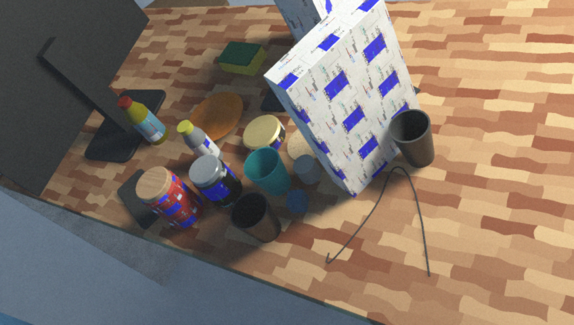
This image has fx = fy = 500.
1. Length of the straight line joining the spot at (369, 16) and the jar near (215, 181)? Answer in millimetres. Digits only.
410
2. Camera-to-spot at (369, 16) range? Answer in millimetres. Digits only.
666
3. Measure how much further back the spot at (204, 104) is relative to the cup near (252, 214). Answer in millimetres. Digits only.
260
